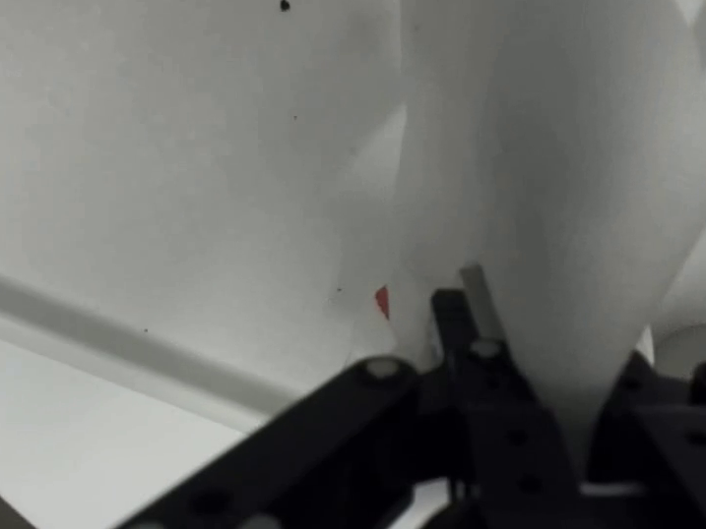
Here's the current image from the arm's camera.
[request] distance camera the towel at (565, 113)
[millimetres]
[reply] 134
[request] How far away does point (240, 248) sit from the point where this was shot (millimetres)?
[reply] 348
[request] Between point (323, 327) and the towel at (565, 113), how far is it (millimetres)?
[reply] 239
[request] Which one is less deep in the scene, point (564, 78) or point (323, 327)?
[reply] point (564, 78)
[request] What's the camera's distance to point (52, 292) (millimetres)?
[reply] 345
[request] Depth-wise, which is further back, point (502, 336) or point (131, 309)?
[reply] point (131, 309)
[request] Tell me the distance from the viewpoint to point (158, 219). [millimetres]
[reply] 342
